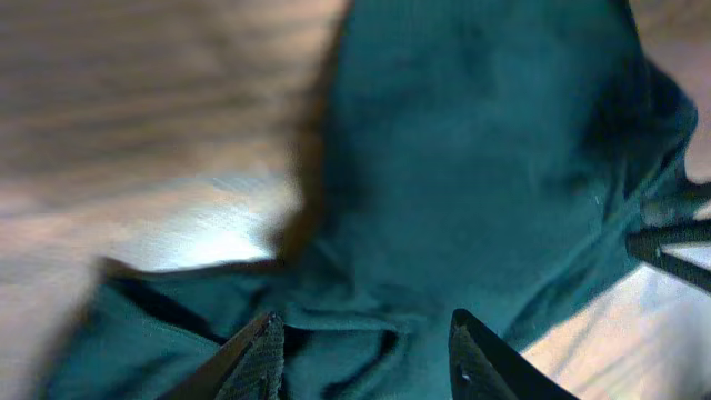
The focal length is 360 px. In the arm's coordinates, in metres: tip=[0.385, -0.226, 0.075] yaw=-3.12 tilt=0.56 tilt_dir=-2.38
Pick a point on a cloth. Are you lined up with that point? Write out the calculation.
Cloth: at (509, 126)
Going straight down, the gripper lands at: (281, 256)
Offset right in the picture ≈ 0.129 m
Offset up in the picture ≈ 0.067 m
Picture right, in the arm's axes = (cos(yaw), sin(yaw)) = (cos(-3.12), sin(-3.12)) = (-1.000, -0.022)
Picture up, in the arm's axes = (-sin(yaw), cos(yaw)) = (0.022, -1.000)
Move = offset right × picture right + offset up × picture up = 0.129 × (-1.000, -0.022) + 0.067 × (0.022, -1.000) = (-0.128, -0.070) m
Goal = tip + move = (0.385, -0.226) + (-0.128, -0.070) = (0.257, -0.296) m
Length of the move = √((-0.128)² + (-0.070)²) = 0.146 m
Lined up (within 0.02 m)? 0.146 ≥ 0.02, so no
